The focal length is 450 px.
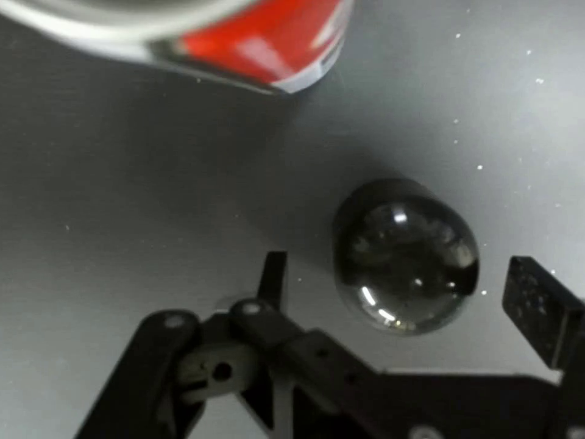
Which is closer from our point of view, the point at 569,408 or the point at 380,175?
the point at 569,408

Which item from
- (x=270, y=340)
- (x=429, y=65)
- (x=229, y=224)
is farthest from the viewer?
(x=229, y=224)

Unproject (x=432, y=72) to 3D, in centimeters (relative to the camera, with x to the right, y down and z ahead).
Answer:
(5.6, -5.8, 17.5)

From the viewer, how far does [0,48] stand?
0.610 ft

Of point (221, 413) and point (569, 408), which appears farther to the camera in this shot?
point (221, 413)

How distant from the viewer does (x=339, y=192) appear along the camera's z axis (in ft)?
0.623

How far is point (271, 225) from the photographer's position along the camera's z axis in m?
0.196

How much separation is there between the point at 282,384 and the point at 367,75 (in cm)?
12.8

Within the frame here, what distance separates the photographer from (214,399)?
0.220m

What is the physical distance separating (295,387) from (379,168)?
0.378 feet

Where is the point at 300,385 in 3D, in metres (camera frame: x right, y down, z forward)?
(0.002, 0.033, 0.088)

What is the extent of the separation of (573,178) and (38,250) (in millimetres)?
235

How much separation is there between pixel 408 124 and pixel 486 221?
5.4 centimetres

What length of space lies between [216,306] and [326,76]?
0.112m

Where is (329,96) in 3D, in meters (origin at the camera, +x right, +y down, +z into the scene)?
(0.015, -0.050, 0.180)

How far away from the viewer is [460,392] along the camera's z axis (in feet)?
0.289

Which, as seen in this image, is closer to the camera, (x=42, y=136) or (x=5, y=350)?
(x=42, y=136)

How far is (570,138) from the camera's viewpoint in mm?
177

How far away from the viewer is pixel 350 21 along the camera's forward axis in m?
0.172

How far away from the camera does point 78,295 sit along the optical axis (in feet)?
0.693

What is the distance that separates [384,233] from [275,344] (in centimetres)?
6.4

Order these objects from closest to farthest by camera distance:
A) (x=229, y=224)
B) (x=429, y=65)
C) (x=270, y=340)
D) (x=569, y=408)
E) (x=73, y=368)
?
(x=569, y=408)
(x=270, y=340)
(x=429, y=65)
(x=229, y=224)
(x=73, y=368)

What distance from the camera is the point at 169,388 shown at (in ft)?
0.303
